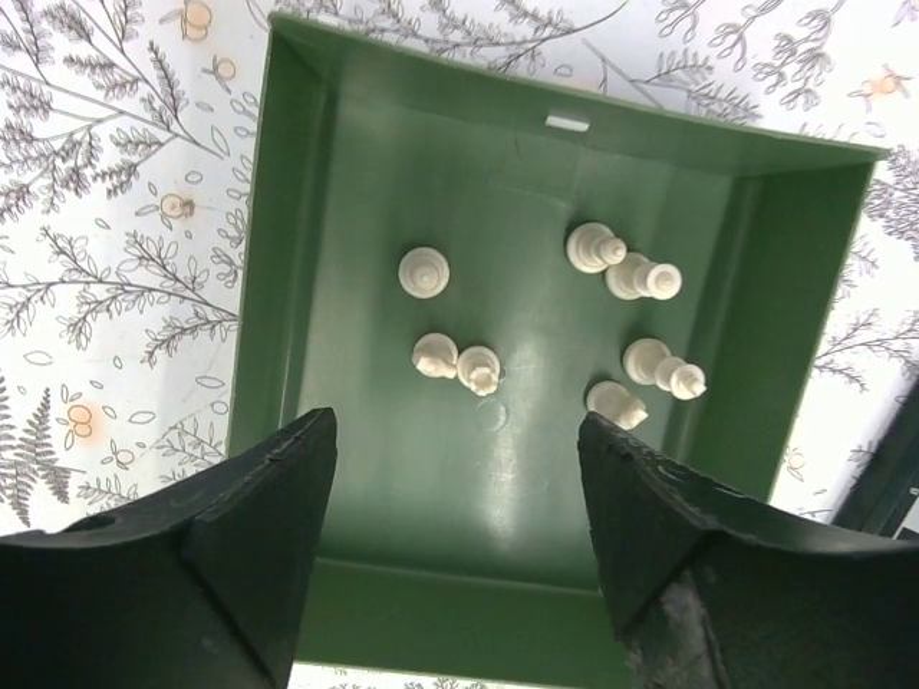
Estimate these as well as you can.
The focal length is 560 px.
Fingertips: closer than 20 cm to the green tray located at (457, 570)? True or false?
true
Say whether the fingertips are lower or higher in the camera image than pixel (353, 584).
higher
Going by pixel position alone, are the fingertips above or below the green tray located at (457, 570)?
above
